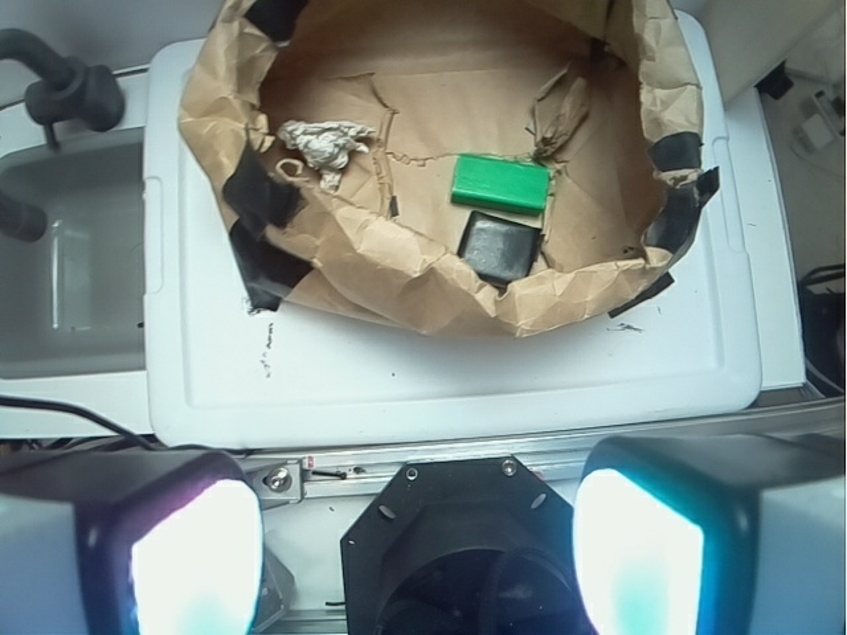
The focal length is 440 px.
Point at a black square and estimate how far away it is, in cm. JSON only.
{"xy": [499, 246], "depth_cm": 27.8}
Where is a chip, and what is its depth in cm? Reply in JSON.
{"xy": [502, 183], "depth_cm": 28.1}
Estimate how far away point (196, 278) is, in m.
0.289
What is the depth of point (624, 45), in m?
0.220
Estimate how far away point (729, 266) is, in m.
0.284
